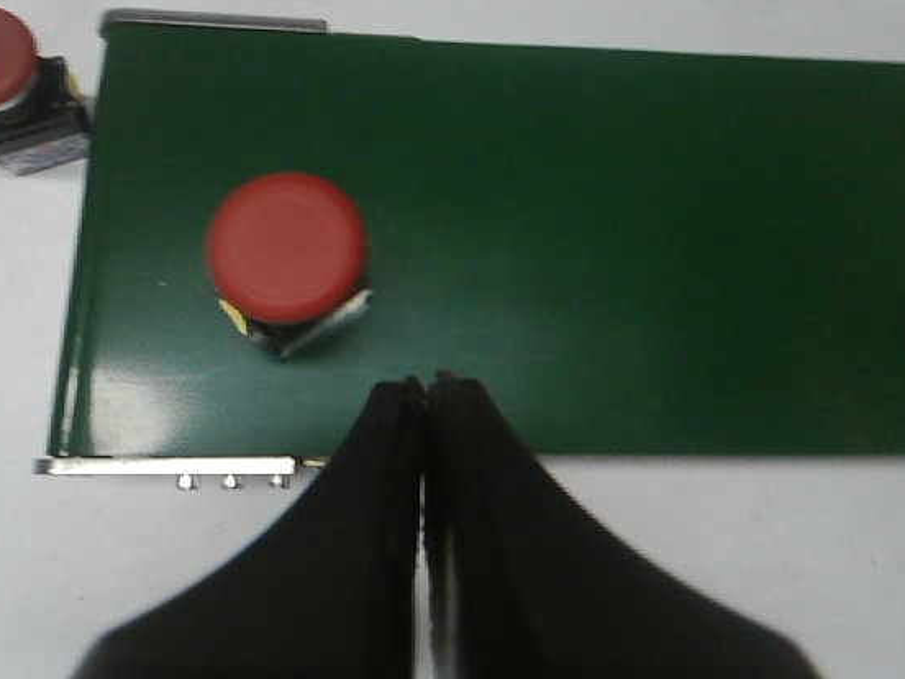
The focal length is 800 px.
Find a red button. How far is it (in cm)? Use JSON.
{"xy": [287, 236], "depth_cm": 22.2}
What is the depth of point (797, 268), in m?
0.283
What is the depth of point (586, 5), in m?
0.377
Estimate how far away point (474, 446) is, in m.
0.096
